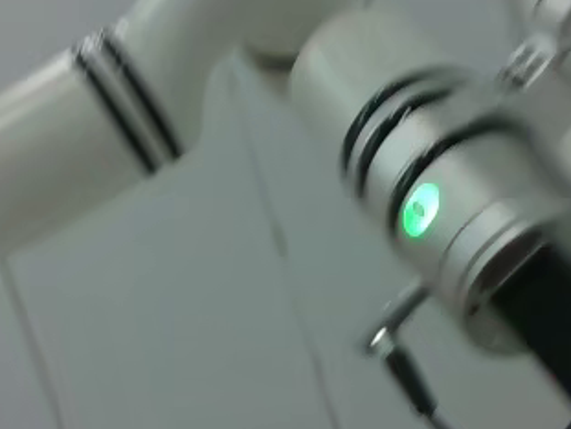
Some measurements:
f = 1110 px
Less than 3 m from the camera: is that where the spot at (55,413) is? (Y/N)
Y
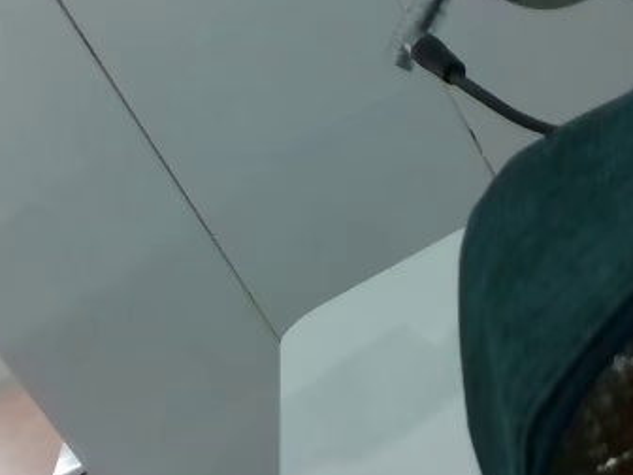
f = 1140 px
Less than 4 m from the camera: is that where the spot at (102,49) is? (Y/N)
Y
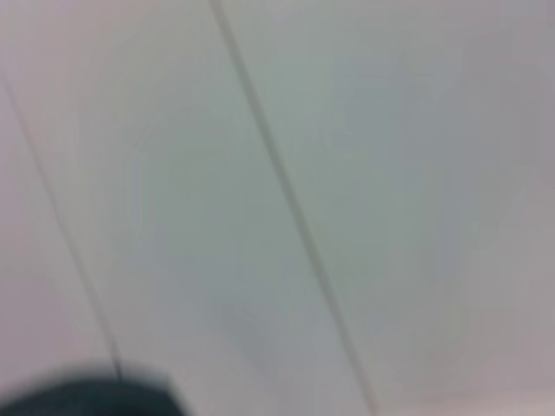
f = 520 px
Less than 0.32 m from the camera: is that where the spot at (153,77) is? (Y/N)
N
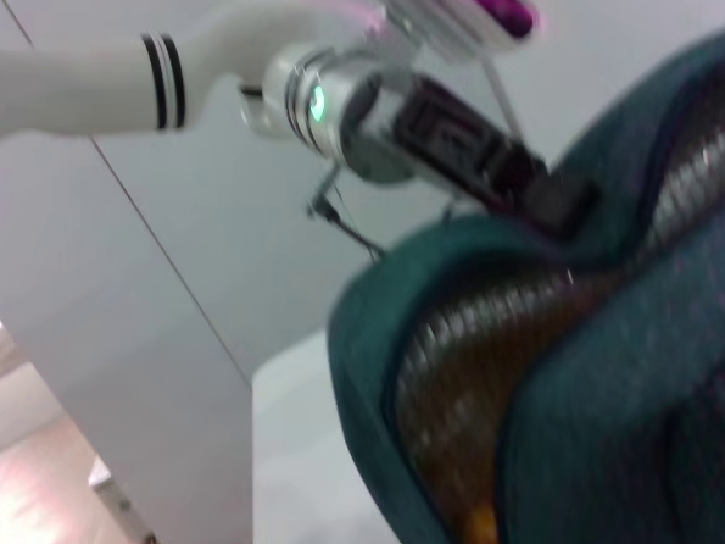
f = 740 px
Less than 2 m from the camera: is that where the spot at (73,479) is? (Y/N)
N
